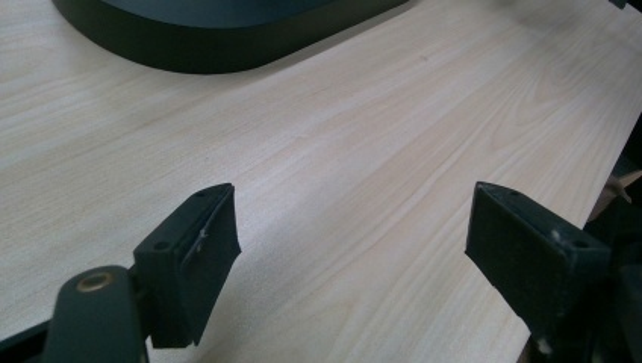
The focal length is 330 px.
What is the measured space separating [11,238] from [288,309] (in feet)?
0.34

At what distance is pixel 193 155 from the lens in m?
0.15

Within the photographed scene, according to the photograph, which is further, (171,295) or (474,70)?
(474,70)

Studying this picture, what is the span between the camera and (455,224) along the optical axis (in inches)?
6.83

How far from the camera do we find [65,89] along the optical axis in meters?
0.15

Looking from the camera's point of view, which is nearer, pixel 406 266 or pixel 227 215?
pixel 227 215

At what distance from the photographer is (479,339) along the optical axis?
0.15m

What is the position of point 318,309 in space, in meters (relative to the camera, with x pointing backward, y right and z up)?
(-0.134, -0.001, -0.052)

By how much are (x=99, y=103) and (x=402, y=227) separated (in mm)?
155

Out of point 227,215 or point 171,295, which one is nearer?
point 171,295

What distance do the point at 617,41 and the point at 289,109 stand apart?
1.310 feet

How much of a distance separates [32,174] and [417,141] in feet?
0.61

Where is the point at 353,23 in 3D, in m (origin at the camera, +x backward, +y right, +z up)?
(-0.231, 0.023, 0.112)

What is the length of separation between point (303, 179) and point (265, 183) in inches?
0.74

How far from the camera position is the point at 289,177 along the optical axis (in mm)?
160

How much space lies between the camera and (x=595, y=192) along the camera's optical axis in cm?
21.8

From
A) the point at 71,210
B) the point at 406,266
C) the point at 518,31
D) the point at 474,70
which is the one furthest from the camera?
the point at 518,31

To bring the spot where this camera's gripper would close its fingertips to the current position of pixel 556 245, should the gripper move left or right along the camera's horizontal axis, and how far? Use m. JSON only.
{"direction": "right", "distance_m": 0.035}

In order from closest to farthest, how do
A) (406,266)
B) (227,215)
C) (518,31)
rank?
1. (227,215)
2. (406,266)
3. (518,31)

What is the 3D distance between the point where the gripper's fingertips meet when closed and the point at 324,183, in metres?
0.05

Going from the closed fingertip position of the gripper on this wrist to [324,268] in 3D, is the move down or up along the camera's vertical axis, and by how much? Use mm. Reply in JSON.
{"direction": "down", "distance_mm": 30}

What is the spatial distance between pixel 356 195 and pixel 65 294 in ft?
0.41

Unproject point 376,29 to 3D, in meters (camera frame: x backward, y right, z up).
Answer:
(-0.239, 0.040, 0.111)

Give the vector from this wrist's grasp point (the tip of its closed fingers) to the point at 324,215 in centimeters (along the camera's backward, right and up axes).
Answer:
(-4.2, -0.8, -0.8)

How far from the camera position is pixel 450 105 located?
0.22 metres

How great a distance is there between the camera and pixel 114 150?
142mm

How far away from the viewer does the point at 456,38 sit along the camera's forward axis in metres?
0.27
